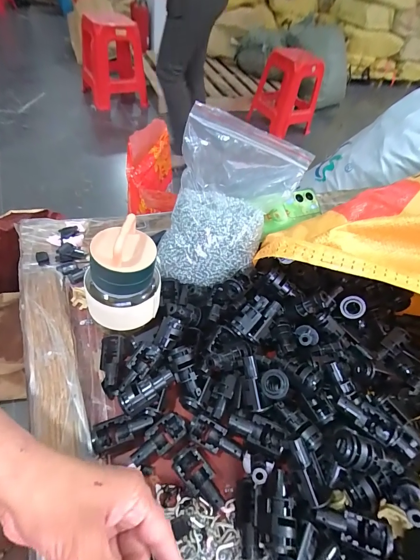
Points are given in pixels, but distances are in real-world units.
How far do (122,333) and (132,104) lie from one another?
2.54 metres

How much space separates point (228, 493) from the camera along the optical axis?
27.6cm

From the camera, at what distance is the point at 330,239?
0.33 m

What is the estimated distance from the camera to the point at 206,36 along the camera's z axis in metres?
1.43

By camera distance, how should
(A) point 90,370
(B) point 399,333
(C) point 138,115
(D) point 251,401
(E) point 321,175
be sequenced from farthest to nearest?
1. (C) point 138,115
2. (E) point 321,175
3. (B) point 399,333
4. (A) point 90,370
5. (D) point 251,401

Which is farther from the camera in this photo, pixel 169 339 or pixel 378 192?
pixel 378 192

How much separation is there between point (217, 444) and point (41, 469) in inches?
5.99

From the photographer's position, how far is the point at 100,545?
17.2 cm

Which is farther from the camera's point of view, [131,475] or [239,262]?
[239,262]

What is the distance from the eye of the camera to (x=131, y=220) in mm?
284

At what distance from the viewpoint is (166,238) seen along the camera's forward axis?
0.38m

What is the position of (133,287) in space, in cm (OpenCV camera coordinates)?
(-7.4, 0.8, 29.4)

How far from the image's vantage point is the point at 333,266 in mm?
313

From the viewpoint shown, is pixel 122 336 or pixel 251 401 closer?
pixel 251 401

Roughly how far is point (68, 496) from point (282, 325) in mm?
250

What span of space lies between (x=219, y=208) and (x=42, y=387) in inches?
10.41

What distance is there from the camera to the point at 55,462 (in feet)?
0.63

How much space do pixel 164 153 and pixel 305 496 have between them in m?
0.72

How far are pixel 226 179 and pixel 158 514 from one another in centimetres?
33.9

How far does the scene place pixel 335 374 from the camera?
31.0 centimetres

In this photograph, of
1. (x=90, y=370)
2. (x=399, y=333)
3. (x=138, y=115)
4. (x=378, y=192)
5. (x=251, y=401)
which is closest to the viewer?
(x=251, y=401)

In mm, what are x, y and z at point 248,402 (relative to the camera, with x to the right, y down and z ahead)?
(37, 116, 293)

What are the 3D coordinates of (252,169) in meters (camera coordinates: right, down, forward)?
(0.054, -0.139, 0.389)
